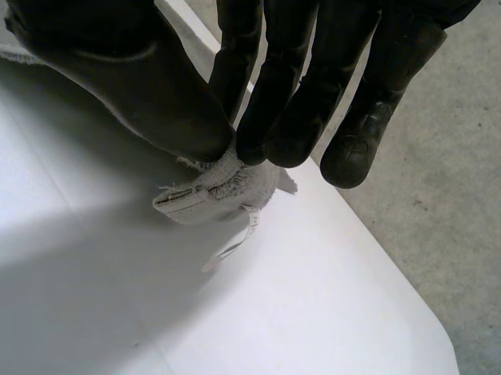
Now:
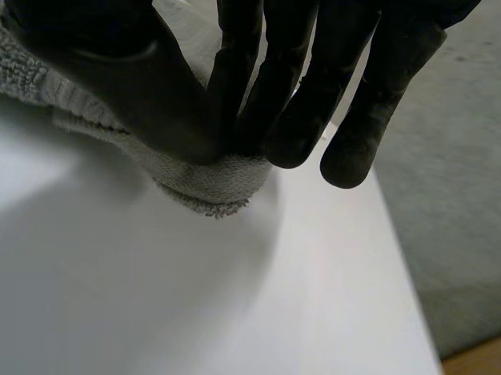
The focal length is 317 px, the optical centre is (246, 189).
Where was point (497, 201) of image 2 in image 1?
out of view
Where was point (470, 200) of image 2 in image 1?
out of view
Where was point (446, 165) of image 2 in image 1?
out of view
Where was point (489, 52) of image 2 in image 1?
out of view
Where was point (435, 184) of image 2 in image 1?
out of view
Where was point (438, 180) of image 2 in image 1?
out of view
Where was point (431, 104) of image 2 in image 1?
out of view
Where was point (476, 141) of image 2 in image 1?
out of view
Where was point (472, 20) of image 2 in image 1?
out of view
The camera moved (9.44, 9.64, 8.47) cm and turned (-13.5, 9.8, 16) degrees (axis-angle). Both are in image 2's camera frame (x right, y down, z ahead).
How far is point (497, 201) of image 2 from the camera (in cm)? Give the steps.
In image 1: out of view, so can't triangulate
Depth by eye ≈ 58.9 cm
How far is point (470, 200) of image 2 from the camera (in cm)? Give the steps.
In image 1: out of view, so can't triangulate
Depth by eye ≈ 60.5 cm
